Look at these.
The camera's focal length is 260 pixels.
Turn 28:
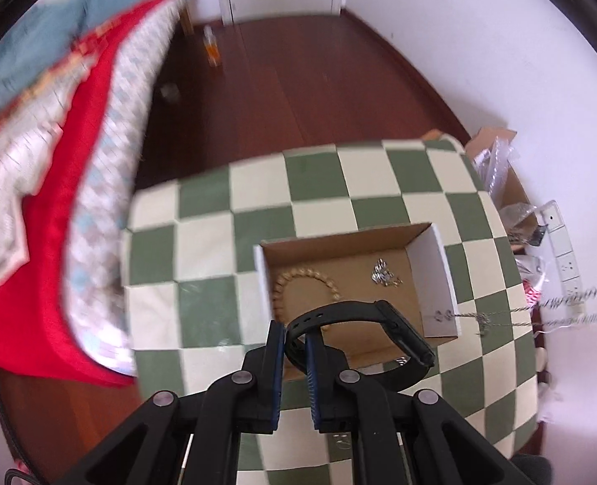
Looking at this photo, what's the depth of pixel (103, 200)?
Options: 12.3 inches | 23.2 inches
12.3 inches

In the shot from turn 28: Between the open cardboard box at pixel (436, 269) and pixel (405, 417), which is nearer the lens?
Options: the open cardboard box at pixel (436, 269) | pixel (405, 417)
pixel (405, 417)

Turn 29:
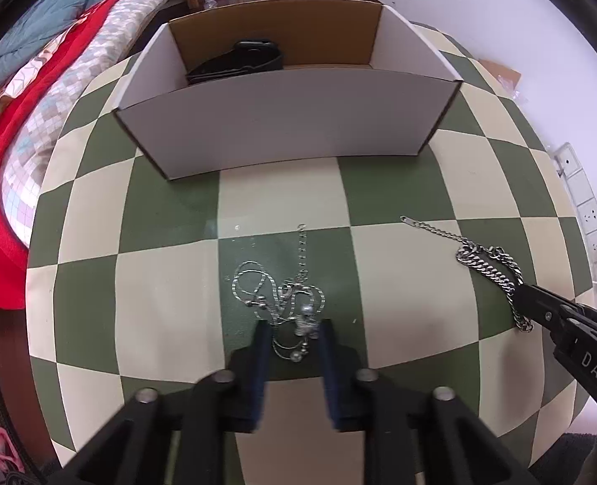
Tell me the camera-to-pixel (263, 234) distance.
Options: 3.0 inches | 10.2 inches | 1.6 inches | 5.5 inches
5.5 inches

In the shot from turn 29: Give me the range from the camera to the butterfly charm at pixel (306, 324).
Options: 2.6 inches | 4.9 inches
4.9 inches

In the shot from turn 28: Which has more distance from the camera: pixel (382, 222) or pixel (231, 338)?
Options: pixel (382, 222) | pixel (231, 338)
pixel (382, 222)

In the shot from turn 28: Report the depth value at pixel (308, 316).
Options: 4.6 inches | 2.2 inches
4.6 inches

